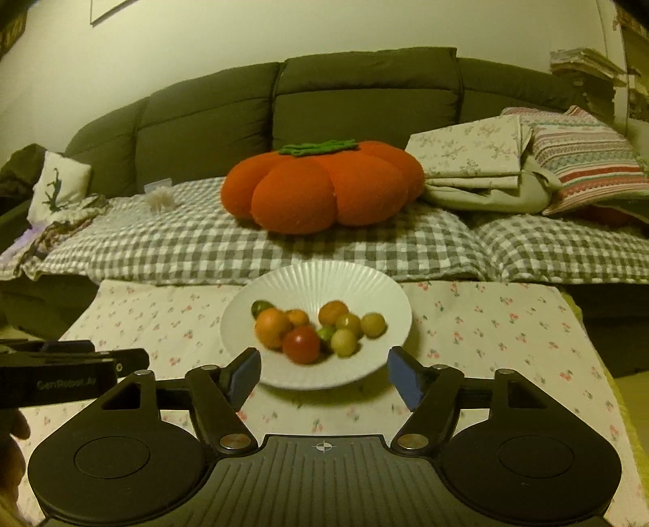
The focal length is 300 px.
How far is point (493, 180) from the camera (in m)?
0.483
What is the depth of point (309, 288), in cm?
40.0
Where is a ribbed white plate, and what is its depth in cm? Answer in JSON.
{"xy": [305, 286], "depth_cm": 40.2}
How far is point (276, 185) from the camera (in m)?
0.418
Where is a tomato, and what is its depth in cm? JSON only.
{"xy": [300, 344], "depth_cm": 28.8}
